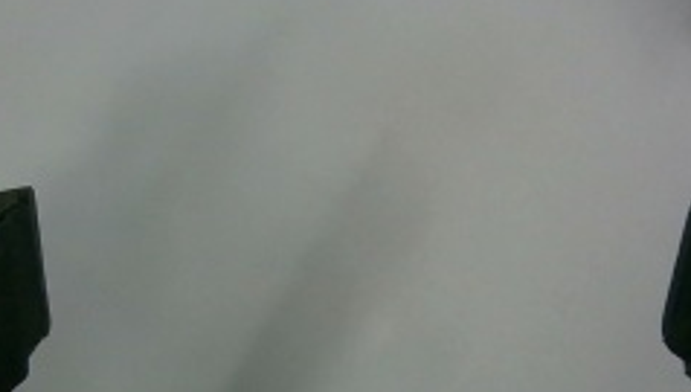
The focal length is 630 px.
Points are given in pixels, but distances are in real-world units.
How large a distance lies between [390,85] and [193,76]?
0.266 feet

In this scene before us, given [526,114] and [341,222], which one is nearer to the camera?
[341,222]

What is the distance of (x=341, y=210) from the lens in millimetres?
243

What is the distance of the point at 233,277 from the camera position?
23.0 centimetres

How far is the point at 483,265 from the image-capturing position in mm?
243

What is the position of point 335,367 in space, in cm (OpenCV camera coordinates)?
(-0.4, 6.1, 22.5)

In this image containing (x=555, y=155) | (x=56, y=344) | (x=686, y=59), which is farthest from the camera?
(x=686, y=59)

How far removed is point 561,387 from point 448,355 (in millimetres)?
42

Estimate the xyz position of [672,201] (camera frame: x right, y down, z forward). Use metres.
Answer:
(0.129, 0.002, 0.261)

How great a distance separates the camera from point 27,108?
24.1 cm

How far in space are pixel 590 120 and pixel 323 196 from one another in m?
0.116

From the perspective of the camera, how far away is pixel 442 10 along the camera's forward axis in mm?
277

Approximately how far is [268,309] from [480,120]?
0.115 metres

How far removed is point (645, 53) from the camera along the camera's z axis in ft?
0.925

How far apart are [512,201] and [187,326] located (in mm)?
133

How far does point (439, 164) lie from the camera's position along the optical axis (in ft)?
0.833

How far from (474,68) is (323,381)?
0.142m

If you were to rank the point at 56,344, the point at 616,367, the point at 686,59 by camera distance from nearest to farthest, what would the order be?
the point at 56,344 < the point at 616,367 < the point at 686,59

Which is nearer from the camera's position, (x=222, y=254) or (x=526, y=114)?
(x=222, y=254)

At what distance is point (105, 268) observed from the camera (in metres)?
0.226

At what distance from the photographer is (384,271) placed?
0.238 metres

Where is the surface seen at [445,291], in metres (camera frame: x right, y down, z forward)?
(0.037, 0.036, 0.238)
